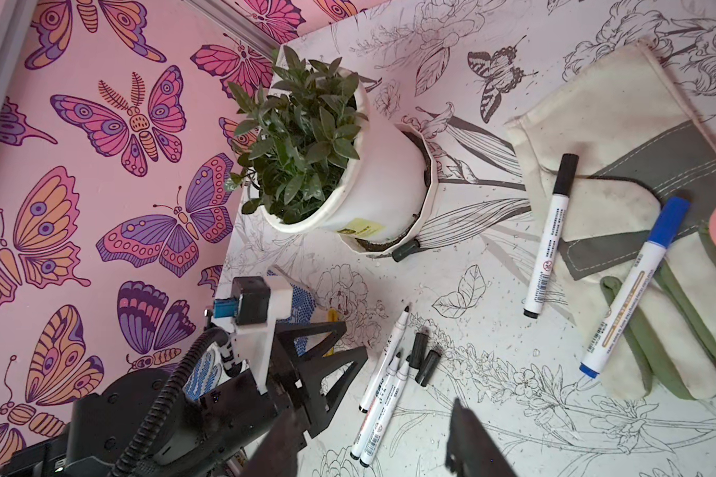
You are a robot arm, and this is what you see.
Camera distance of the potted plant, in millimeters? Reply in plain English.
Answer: Measured from the camera, the potted plant is 315 mm away.
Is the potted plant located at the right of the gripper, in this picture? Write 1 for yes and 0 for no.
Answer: 0
